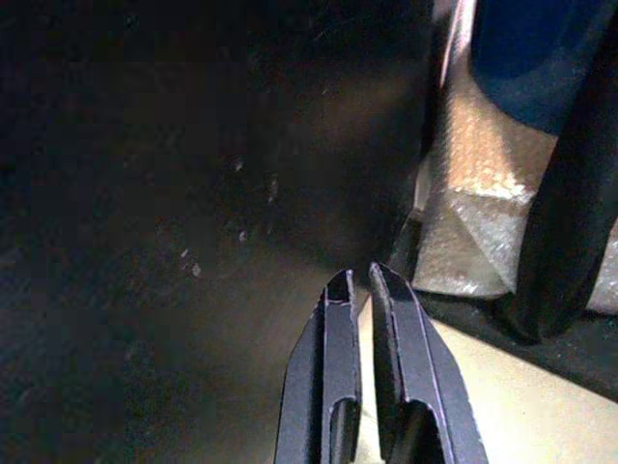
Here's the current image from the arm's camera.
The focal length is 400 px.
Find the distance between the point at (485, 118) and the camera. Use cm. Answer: 42.7
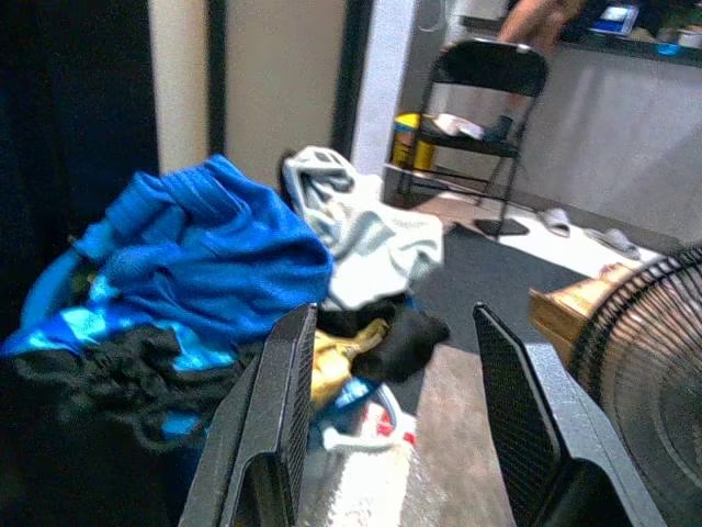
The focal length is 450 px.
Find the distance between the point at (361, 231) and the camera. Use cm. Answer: 38.6
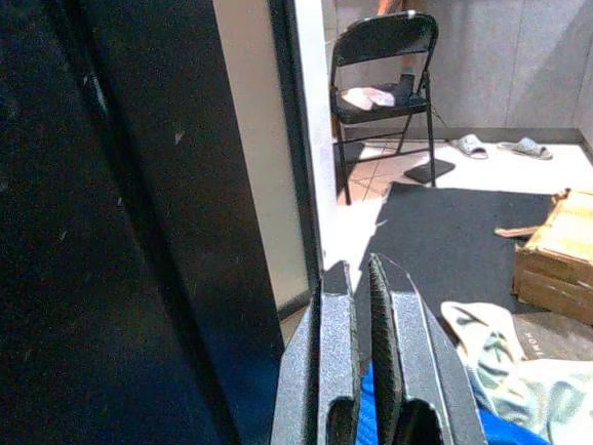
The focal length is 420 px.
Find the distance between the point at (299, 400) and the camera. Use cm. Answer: 6.9
